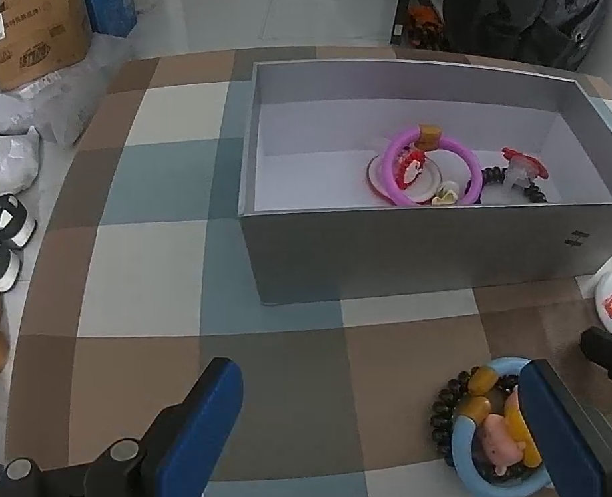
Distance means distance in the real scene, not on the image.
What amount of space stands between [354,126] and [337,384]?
13.5cm

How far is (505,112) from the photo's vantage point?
0.207 metres

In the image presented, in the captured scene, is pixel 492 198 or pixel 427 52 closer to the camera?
pixel 492 198

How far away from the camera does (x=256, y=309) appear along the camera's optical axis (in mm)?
180

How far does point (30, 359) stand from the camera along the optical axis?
0.536ft

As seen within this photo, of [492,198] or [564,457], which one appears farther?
[492,198]

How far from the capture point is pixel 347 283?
0.170m

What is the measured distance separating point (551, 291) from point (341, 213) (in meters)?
0.126

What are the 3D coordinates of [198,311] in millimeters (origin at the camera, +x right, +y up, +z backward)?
(-49, -27, -179)

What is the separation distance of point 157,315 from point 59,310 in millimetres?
56

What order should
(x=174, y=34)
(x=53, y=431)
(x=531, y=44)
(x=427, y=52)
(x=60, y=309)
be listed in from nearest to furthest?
1. (x=53, y=431)
2. (x=60, y=309)
3. (x=427, y=52)
4. (x=531, y=44)
5. (x=174, y=34)

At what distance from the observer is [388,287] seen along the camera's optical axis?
17.5 centimetres

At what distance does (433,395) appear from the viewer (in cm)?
15.6

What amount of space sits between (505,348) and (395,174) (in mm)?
100

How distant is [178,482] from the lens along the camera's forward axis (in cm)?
7.2

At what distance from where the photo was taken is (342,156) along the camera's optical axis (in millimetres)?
228

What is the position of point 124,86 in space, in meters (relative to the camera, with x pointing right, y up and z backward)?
(-0.144, 0.123, -0.277)
